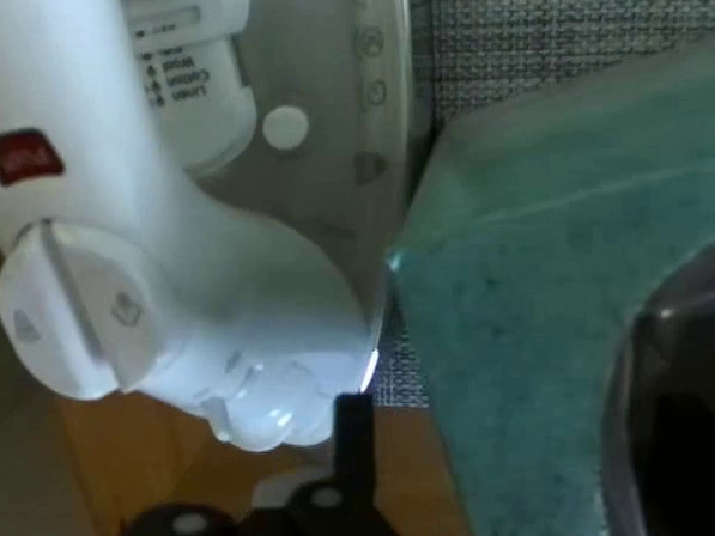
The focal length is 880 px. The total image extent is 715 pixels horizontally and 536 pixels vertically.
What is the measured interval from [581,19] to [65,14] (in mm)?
153

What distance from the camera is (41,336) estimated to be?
143mm

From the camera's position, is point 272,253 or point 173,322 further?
point 272,253

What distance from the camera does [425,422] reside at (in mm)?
289

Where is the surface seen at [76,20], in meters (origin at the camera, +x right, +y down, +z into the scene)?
(-0.042, -0.037, 0.134)

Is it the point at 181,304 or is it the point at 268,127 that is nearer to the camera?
the point at 181,304

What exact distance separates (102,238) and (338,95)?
87 mm

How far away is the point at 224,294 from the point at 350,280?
2.58 inches

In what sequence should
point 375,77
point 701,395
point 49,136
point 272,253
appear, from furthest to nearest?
point 375,77 → point 272,253 → point 701,395 → point 49,136

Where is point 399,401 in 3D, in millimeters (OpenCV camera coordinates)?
(14, 44, 287)

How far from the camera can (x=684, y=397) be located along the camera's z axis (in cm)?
15.6

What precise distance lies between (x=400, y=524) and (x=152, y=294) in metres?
0.189

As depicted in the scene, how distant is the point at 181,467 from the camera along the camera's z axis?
307 millimetres

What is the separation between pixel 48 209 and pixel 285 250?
0.224 feet

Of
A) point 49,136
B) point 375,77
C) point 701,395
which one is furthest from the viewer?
point 375,77

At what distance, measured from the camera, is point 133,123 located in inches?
5.62

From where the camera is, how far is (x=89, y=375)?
0.475ft

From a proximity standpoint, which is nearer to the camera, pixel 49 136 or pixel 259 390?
pixel 49 136

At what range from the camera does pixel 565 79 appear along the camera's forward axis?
24.6 cm

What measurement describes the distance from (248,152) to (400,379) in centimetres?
10.7

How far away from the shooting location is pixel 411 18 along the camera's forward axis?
0.213m

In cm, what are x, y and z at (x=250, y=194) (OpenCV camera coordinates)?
(-2.5, -1.7, 21.0)

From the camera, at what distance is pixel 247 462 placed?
30.2 centimetres
